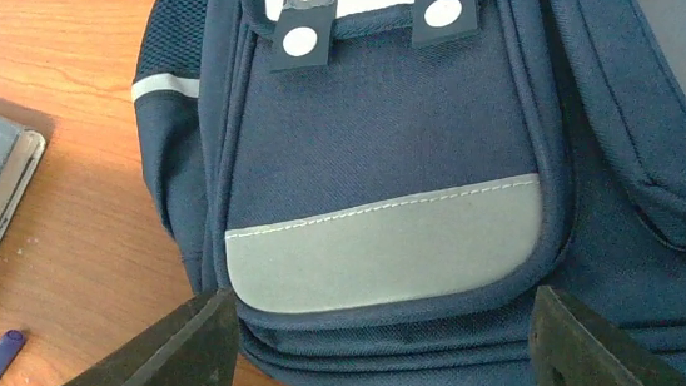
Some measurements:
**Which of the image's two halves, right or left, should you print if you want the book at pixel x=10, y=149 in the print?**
left

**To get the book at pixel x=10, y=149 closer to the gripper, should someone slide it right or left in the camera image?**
right

